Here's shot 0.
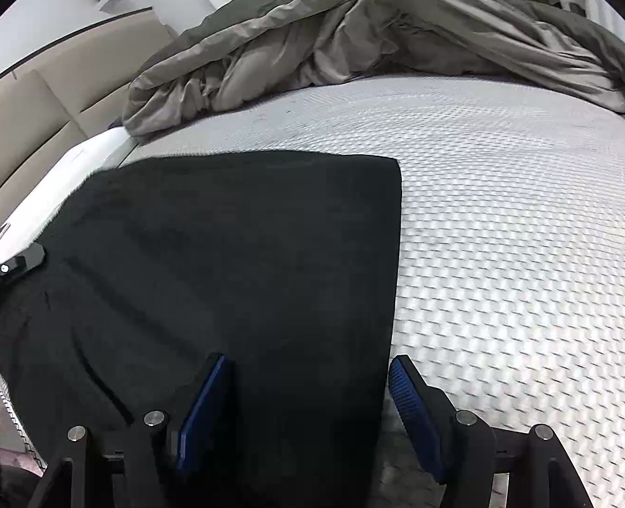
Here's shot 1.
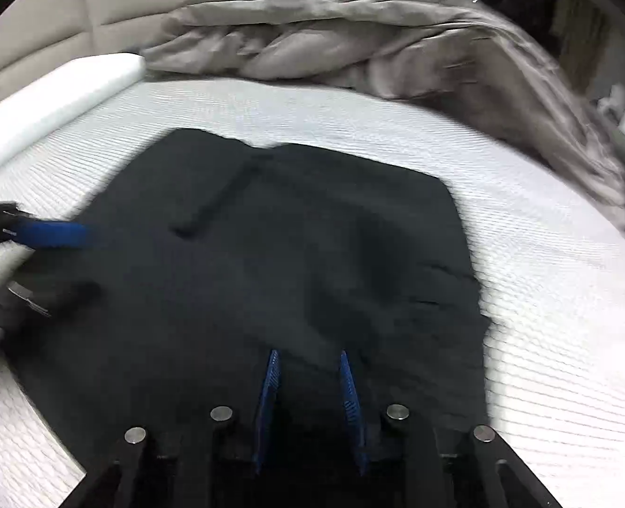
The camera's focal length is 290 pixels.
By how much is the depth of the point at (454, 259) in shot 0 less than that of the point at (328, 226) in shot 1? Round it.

0.03 m.

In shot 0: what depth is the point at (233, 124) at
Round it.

0.54 m.

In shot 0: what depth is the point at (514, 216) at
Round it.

0.19 m.

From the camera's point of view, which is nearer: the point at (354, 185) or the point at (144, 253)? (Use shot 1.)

The point at (144, 253).

